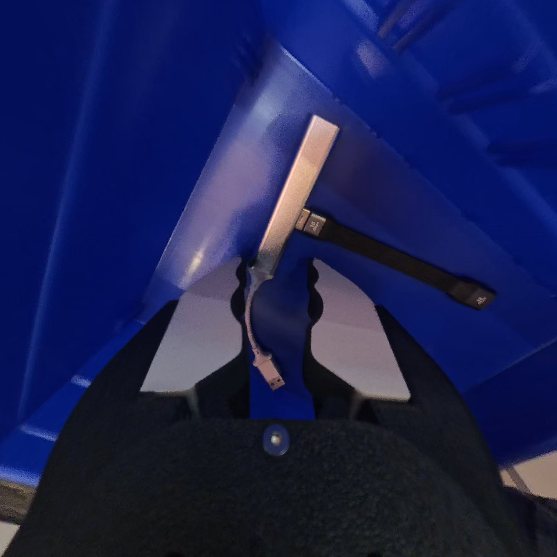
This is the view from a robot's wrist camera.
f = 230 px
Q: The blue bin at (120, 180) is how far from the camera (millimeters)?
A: 71 millimeters
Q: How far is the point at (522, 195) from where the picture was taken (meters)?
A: 0.079 meters
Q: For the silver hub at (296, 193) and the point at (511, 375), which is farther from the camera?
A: the point at (511, 375)
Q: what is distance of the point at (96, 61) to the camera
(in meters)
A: 0.044 meters
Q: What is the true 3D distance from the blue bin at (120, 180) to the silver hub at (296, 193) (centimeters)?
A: 7.5 centimeters
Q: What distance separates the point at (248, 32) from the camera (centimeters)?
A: 8.1 centimeters
